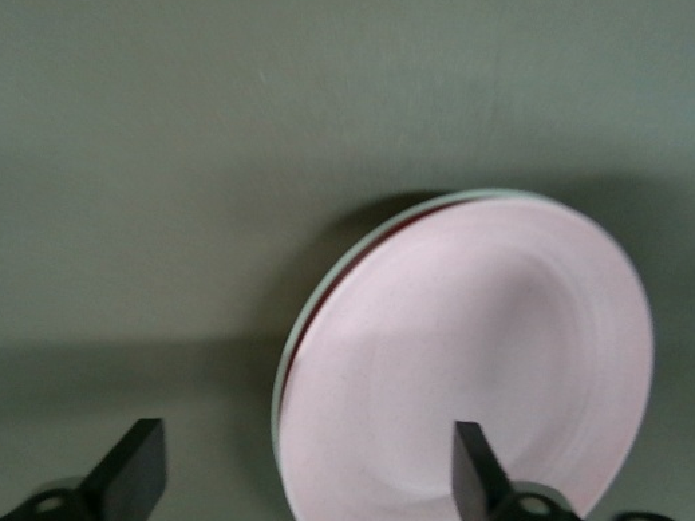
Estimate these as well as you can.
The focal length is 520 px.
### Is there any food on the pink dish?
No, it's empty.

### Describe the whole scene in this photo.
A pale pink round dish lies on top of at least one other dish, with a pale greenish rim and a dark red edge showing behind it. They rest against a plain grey-green surface with soft shadows. Black gripper parts show along the bottom of the slightly blurry picture.

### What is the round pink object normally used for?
It is normally used for serving or holding food.

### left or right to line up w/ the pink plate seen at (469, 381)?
right

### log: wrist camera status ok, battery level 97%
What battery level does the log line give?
The log line gives a battery level of 97%.

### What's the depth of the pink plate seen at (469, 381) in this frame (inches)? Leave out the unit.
10.0

